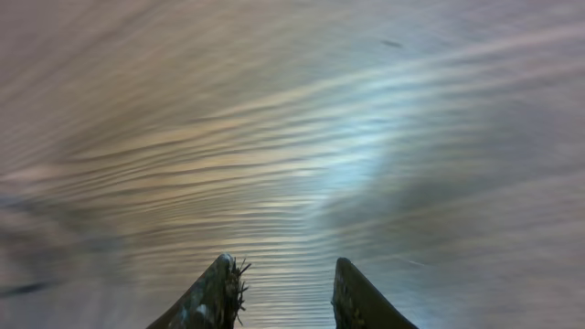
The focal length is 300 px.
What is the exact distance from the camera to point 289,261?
19.0cm

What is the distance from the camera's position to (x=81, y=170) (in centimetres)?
24.5

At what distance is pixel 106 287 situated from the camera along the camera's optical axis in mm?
237

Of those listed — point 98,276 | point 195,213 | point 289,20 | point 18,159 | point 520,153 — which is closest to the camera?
point 520,153

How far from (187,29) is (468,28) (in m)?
0.181

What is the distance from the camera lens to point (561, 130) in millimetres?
147

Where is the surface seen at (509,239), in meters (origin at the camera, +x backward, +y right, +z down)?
(-0.153, 0.115, 0.040)

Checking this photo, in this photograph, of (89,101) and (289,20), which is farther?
(89,101)

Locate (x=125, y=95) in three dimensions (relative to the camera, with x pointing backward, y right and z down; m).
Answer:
(-0.231, -0.129, -0.053)

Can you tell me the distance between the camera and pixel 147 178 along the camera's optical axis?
0.224 metres

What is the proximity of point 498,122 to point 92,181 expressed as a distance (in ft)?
0.943

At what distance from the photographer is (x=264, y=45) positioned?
0.640ft

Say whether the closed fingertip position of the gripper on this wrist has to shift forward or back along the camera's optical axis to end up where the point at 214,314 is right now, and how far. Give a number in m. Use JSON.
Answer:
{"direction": "back", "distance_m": 0.031}

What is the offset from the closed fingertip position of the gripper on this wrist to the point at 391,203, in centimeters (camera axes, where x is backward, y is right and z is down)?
(-7.7, 5.9, -1.1)

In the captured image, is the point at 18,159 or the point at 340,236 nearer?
the point at 340,236

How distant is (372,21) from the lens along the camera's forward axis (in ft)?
0.572

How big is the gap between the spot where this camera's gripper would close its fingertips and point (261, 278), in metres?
0.111

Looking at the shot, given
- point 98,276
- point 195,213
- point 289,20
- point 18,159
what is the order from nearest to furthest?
point 289,20 < point 195,213 < point 98,276 < point 18,159

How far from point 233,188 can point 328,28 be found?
4.72 inches

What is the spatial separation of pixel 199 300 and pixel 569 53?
19.7 centimetres

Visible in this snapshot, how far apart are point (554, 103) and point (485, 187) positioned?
2.07 inches

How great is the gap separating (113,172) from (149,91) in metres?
0.071

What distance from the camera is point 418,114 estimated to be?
16.7 centimetres

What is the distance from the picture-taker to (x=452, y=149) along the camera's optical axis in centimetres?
16.2

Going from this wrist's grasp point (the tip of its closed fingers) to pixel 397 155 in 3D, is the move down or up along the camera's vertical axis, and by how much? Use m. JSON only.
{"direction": "up", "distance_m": 0.039}

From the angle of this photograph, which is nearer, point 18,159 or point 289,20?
point 289,20

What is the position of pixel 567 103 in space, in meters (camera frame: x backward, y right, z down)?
(-0.146, 0.138, -0.029)
